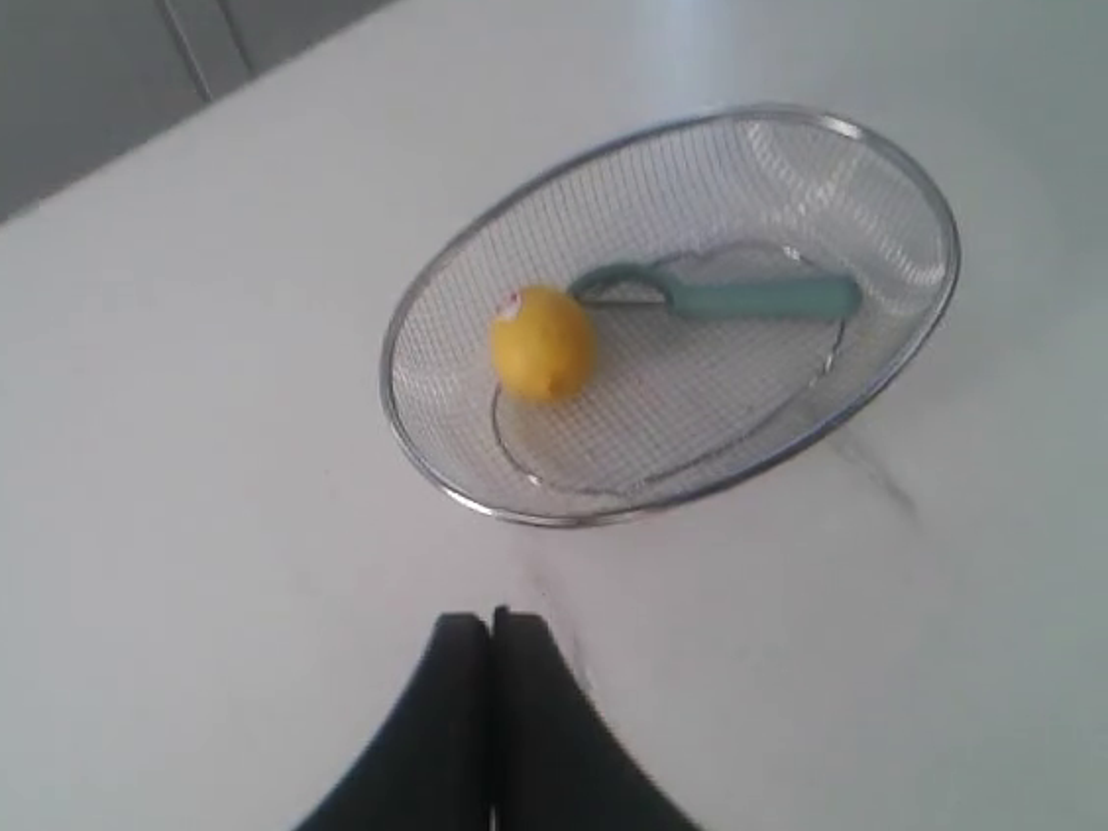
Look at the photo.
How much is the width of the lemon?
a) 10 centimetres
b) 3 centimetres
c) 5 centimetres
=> c
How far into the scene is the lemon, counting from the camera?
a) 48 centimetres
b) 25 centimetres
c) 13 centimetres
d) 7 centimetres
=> a
